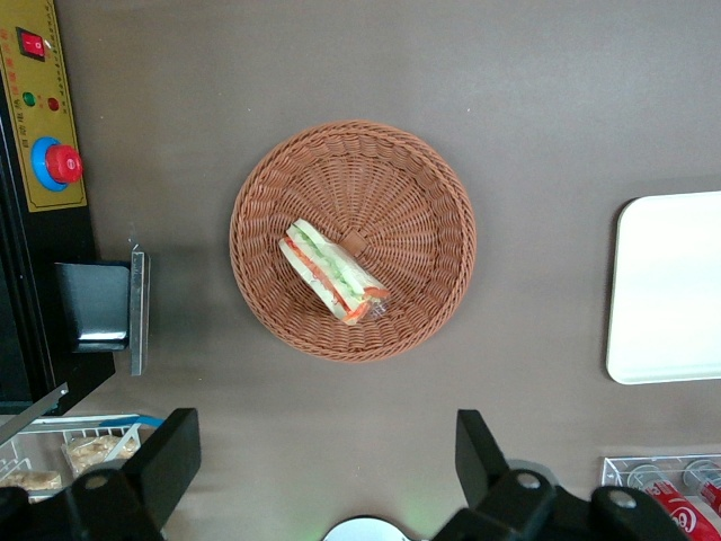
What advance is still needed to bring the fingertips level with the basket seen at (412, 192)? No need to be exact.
16 in
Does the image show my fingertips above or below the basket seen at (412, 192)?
below
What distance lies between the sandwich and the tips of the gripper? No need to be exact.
13 in
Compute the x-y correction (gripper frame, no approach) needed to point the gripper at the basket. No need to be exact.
3 in to the right / 4 in up
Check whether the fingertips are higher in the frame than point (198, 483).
yes
